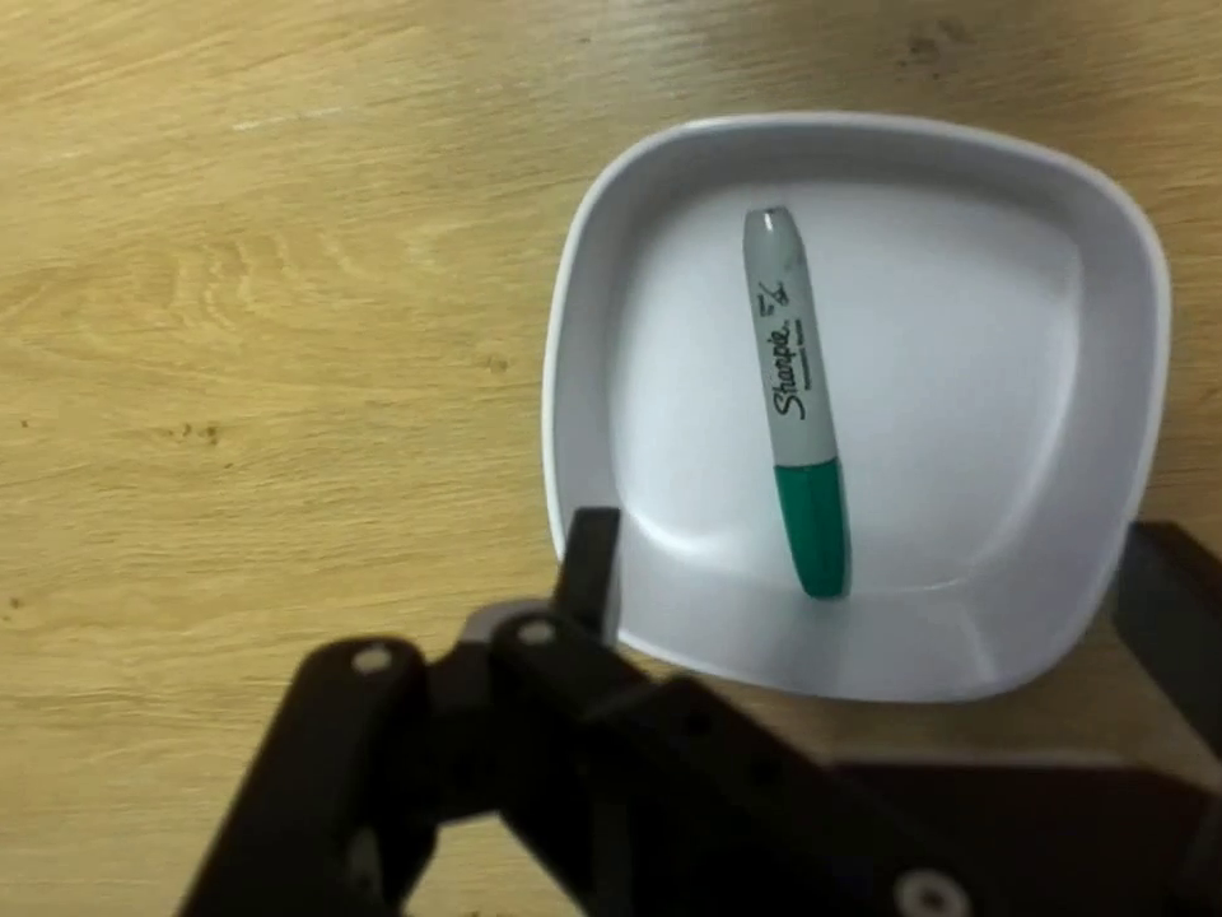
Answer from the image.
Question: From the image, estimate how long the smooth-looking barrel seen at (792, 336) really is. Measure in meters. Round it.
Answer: Roughly 0.14 meters.

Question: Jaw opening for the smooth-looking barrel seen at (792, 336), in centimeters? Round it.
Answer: Something like 2 centimeters.

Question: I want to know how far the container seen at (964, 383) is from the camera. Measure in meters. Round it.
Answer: Approximately 0.33 meters.

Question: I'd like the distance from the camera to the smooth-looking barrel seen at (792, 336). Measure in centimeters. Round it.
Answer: The camera is 33 centimeters from the smooth-looking barrel seen at (792, 336).

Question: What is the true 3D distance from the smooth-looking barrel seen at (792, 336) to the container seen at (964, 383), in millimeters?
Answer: Around 62 millimeters, point to point.

